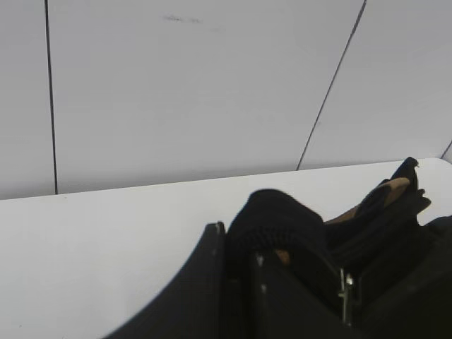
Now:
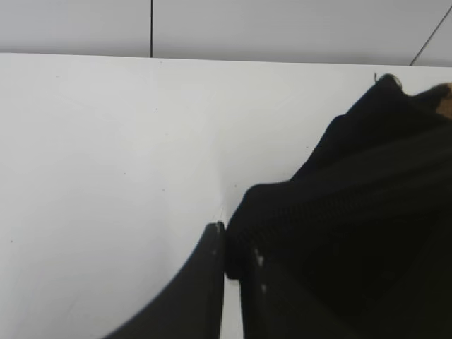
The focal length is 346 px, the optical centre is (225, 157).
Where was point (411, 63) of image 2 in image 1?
[297, 168]
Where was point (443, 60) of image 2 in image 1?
[319, 163]
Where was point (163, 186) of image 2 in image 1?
[64, 328]
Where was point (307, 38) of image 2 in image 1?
[203, 159]
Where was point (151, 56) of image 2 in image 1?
[56, 192]
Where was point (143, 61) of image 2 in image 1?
[47, 200]
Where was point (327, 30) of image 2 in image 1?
[218, 151]
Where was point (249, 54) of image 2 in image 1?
[154, 178]
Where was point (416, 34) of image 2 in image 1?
[291, 147]
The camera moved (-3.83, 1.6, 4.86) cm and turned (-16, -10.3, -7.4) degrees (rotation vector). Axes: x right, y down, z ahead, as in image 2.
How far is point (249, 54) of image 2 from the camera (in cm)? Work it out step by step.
Match in image 1: (154, 178)
Lens distortion: small
Without the rotation = (154, 178) rotated by (16, 10.3, 7.4) degrees = (221, 75)
Parallax in x = 221 − 249 = -28 px
Pixels from centre = 221 − 225 = -4 px
Depth = (focal length × move right − pixels from centre × move ahead) ÷ parallax = (346 × (-3.83) − (-4) × 4.86) ÷ (-28) = (-1325.18 − (-19.44)) ÷ (-28) = -1305.74 ÷ (-28) = 46.6 cm
